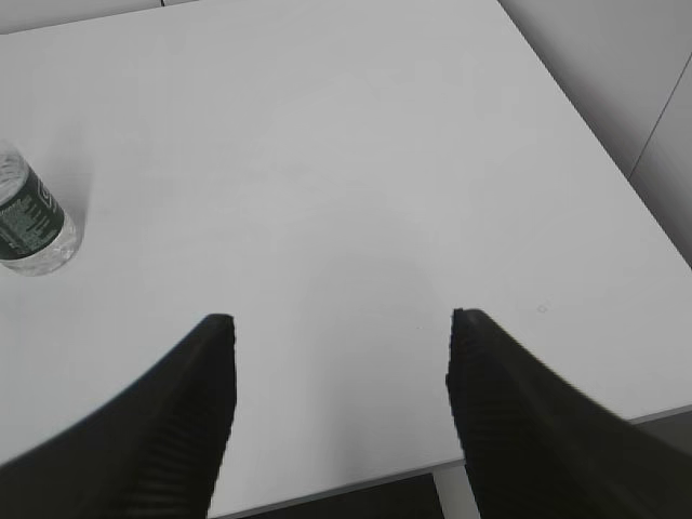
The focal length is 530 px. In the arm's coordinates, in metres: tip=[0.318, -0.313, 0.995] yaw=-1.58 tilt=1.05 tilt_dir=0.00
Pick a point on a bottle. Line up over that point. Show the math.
Bottle: at (39, 235)
Where the gripper would land: (346, 512)
Error right in the image: about -0.206 m
Error up in the image: about 0.169 m
Image right, in the arm's axes = (cos(yaw), sin(yaw)) = (cos(-1.58), sin(-1.58)) = (-0.009, -1.000)
Image up, in the arm's axes = (-sin(yaw), cos(yaw)) = (1.000, -0.009)
Move = error right * image right + error up * image up = -0.206 * (-0.009, -1.000) + 0.169 * (1.000, -0.009) = (0.171, 0.204) m
Goal = tip + move = (0.318, -0.313) + (0.171, 0.204) = (0.489, -0.109) m
Distance to move = sqrt(0.171^2 + 0.204^2) = 0.266 m
Already lined up (within 0.02 m)? 0.266 >= 0.02, so no
